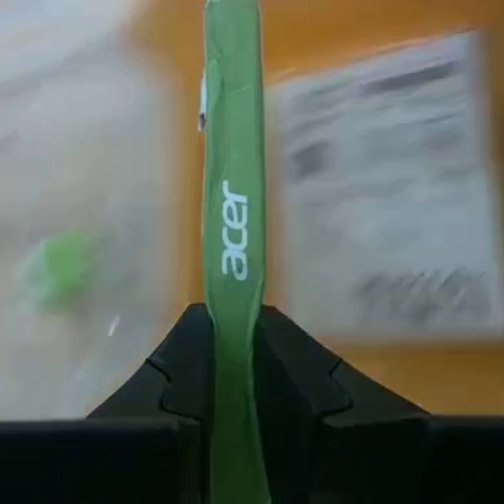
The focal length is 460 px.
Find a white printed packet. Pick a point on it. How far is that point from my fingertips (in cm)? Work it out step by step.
Where the fingertips would meet: pixel (239, 331), depth ~ 10.9 cm
White printed packet: pixel (398, 268), depth ~ 19.0 cm
Ahead = object depth - fingertip depth = 19.0 - 10.9 = 8.1 cm
Right of the fingertips ~ 7.4 cm
Down from the fingertips ~ -1.2 cm
Total distance = sqrt(ahead**2 + right**2 + down**2) = sqrt(8.1**2 + 7.4**2 + (-1.2)**2) = 11.0 cm
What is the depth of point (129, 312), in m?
0.27
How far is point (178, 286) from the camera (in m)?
0.26
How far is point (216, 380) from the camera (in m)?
0.09
